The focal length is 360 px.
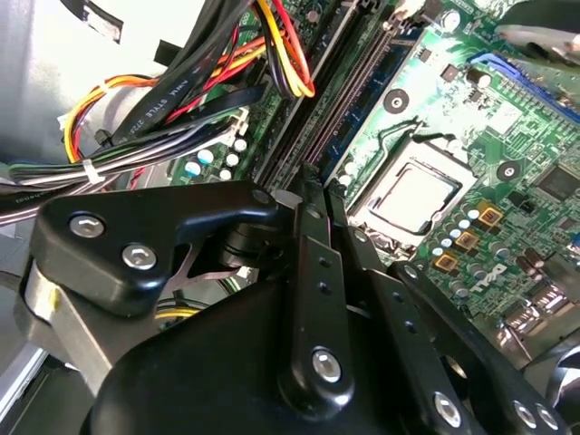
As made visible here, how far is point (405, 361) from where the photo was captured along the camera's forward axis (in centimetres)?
7.2

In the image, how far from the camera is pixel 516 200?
197 millimetres

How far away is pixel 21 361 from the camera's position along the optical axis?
11.9cm

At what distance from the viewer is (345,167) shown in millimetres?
184

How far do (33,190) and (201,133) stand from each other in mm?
59

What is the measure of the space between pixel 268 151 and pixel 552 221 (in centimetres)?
17.0

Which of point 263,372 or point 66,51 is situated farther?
point 66,51

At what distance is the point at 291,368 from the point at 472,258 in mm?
194

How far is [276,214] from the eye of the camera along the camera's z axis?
0.116 meters

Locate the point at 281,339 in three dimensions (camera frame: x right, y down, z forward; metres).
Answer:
(-0.001, 0.025, 0.071)

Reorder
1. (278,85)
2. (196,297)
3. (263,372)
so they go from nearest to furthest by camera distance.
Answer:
1. (263,372)
2. (278,85)
3. (196,297)

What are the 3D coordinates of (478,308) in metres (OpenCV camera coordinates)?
(0.130, 0.063, 0.243)

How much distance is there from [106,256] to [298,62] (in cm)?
7.1

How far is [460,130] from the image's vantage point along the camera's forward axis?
0.177 meters

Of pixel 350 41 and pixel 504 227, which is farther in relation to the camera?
pixel 504 227

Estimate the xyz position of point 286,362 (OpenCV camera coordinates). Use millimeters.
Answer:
(0, 26, 63)

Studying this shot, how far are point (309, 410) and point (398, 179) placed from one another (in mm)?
147

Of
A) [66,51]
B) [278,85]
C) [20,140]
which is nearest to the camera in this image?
[278,85]

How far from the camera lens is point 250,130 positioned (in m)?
0.168

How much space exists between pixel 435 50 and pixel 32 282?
16.8 cm

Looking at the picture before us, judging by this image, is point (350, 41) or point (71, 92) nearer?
point (350, 41)

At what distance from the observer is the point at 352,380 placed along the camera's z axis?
0.207ft

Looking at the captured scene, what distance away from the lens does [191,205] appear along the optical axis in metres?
0.095
